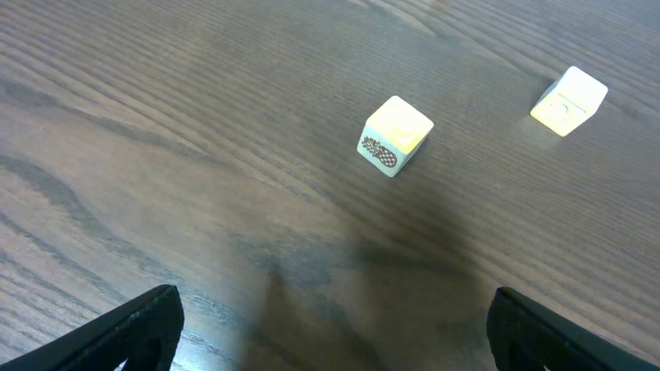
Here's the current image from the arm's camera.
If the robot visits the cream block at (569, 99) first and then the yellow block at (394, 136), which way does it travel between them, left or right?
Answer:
Left
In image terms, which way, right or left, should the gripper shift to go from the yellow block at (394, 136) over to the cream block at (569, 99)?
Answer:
Right
